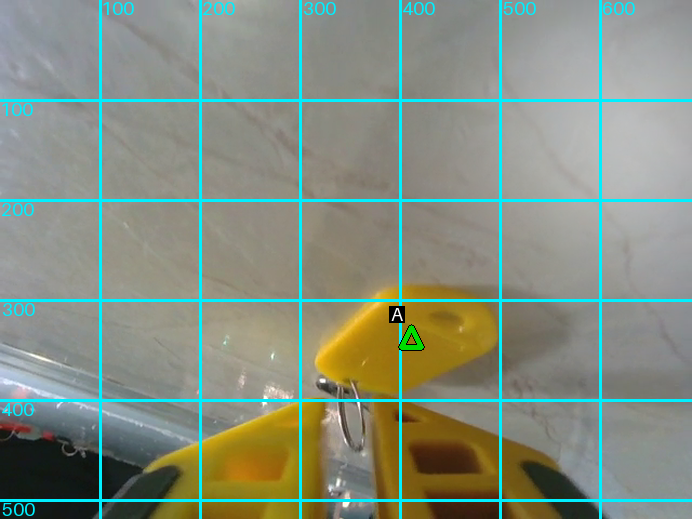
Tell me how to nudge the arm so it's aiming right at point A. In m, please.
0.011 right, 0.028 up
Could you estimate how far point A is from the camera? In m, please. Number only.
0.073
